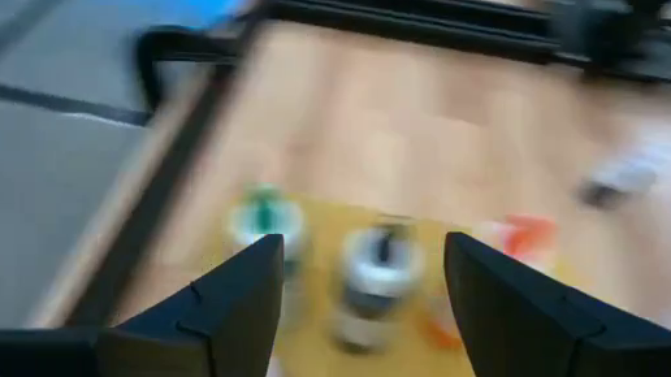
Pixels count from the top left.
* **nearer to lens (point <641, 50> / point <320, 250>):** point <320, 250>
* **point <320, 34> depth estimate (inches):** 16.8
* **point <489, 79> distance from viewpoint (inches):** 15.9
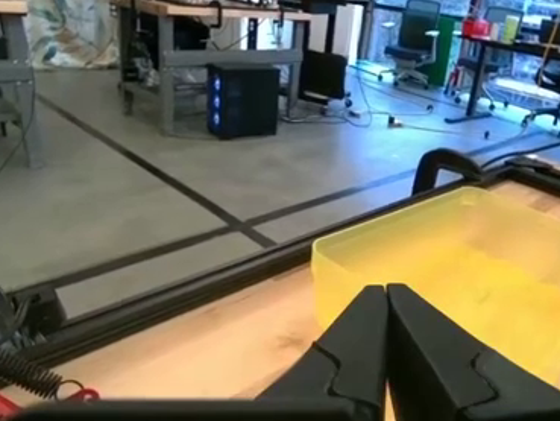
* **nearer to lens (point <225, 275> / point <445, 34>):** point <225, 275>
* **point <559, 88> depth estimate (inches):** 150.1
* **point <386, 120> distance from viewpoint (inches):** 173.1
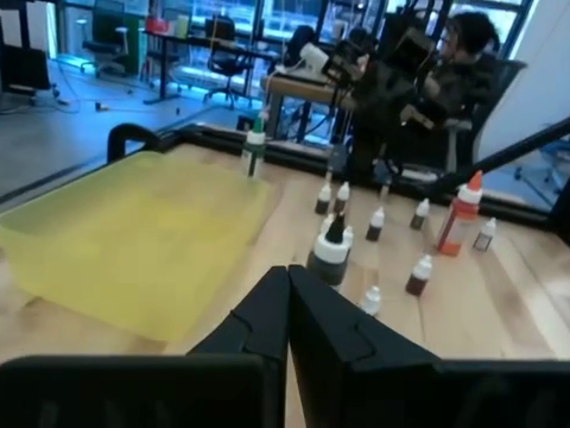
* **nearer to lens (point <158, 250> / point <515, 235>):** point <158, 250>
* **point <7, 87> depth estimate (inches):** 136.4
* **point <134, 313> distance from viewpoint (inches):** 12.0
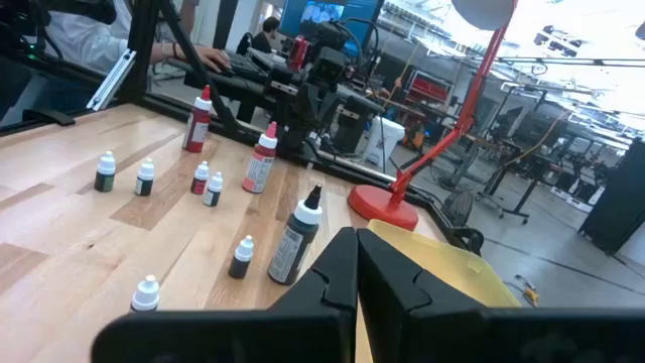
* **nearer to lens (point <224, 299> / point <436, 96>):** point <224, 299>
* **point <249, 276> depth estimate (inches):** 14.0
* **point <13, 244> distance from viewpoint (inches):** 11.1
